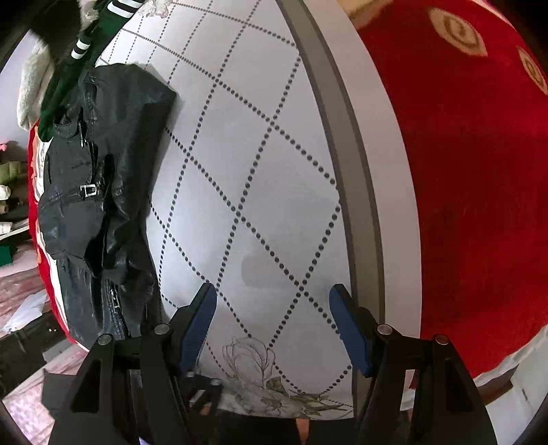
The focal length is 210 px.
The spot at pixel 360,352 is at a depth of 6.8 cm.
